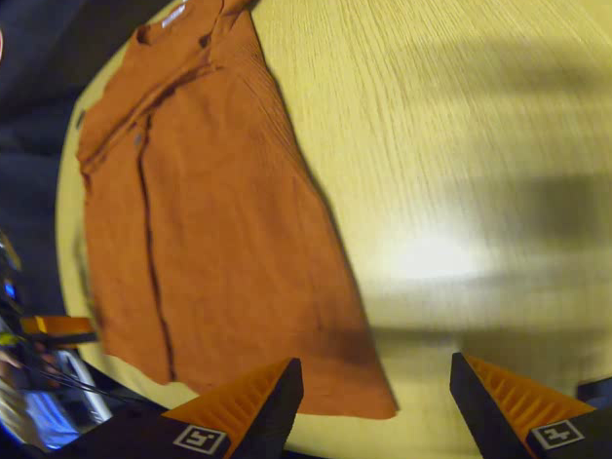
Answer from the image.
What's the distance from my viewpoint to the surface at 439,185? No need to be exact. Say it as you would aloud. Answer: sixteen centimetres
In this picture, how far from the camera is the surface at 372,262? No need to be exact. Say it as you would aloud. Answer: seventeen centimetres
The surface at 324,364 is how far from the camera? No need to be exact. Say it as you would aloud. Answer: eighteen centimetres
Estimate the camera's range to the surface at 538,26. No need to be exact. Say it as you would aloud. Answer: twelve centimetres
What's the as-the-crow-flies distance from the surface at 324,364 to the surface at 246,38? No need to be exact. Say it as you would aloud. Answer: thirty-two centimetres
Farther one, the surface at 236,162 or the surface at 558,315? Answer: the surface at 236,162
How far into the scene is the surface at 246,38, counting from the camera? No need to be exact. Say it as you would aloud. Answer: twenty-five centimetres
